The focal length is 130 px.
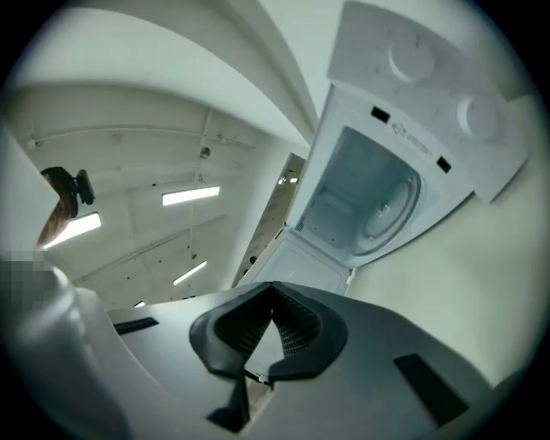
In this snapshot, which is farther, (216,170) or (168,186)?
(216,170)

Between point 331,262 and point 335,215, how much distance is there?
0.19 m

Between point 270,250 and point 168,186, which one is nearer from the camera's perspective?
point 270,250

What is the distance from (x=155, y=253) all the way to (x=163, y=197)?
2089mm

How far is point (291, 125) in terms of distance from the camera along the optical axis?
1.05 metres

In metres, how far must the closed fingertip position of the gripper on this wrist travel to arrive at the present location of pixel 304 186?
0.20

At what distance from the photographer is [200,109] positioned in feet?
4.96

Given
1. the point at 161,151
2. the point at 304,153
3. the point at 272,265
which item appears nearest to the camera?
the point at 272,265

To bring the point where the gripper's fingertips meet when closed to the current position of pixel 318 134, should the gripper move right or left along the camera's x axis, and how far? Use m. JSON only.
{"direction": "right", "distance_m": 0.073}

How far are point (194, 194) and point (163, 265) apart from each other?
2.77 metres

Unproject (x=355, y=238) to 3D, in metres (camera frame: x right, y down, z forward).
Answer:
(0.257, 0.060, 0.371)

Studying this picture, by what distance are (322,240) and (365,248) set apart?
12.3 cm

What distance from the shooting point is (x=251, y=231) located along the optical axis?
430.2cm

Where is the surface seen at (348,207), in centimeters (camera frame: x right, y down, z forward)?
(29.4, -4.8, 47.2)

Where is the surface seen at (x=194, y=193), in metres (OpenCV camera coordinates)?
(-1.489, -0.481, 2.173)

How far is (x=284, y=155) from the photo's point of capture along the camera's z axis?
3.02 metres

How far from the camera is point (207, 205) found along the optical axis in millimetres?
3442

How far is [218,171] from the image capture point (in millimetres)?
2933

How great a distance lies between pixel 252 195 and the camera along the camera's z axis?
3787mm

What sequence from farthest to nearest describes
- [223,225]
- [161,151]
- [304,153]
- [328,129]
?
[223,225] > [304,153] > [161,151] > [328,129]

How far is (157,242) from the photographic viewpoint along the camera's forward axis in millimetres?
2524

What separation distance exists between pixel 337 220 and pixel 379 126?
1.160 feet

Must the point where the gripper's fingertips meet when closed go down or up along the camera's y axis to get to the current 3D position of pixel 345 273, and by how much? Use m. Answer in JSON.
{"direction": "down", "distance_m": 0.103}

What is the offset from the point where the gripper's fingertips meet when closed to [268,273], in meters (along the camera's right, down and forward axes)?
(-0.008, 0.087, 0.212)

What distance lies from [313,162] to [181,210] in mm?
3415

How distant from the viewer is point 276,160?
3.15 meters

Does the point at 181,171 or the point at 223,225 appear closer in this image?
the point at 181,171
